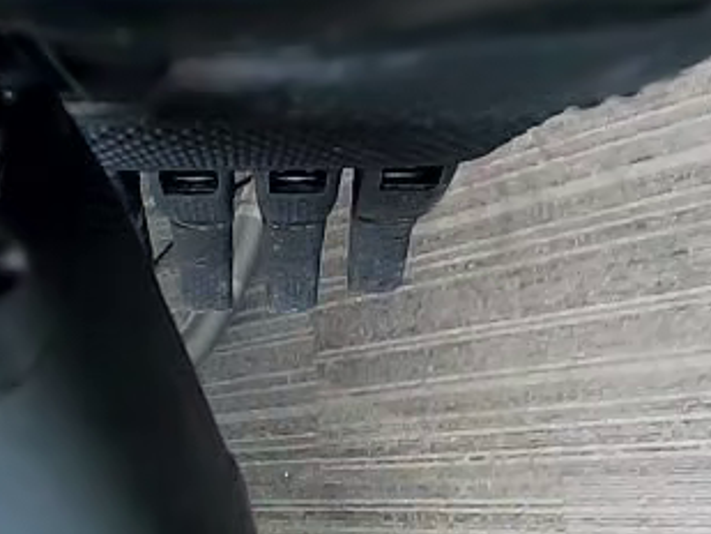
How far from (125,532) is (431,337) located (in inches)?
25.72

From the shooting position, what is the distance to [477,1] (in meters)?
0.056

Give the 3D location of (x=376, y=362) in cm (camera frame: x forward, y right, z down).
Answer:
(72.2, 2.1, 9.9)

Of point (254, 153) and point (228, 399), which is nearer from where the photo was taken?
point (254, 153)

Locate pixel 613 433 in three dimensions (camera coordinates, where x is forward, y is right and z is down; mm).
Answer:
(603, 211, 140)

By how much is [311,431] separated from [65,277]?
71.7 cm

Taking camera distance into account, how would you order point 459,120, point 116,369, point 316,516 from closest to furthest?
point 116,369 → point 459,120 → point 316,516

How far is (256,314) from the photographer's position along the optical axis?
80.8 cm

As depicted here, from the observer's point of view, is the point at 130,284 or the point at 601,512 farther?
the point at 601,512

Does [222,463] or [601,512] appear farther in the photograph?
[601,512]

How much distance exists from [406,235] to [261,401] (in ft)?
2.200

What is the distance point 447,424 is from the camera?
2.207ft

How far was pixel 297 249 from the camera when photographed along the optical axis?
155mm

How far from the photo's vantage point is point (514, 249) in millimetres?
673

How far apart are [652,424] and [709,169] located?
8.09 inches

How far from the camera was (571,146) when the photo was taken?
0.667m

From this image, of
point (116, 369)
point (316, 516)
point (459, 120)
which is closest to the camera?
point (116, 369)

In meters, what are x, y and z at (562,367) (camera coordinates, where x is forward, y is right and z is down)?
(0.633, 0.177, 0.089)

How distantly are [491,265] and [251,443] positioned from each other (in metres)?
0.330

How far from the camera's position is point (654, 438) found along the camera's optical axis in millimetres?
589

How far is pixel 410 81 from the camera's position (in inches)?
2.61

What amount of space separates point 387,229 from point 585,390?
529 mm

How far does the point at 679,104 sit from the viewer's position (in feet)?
2.070
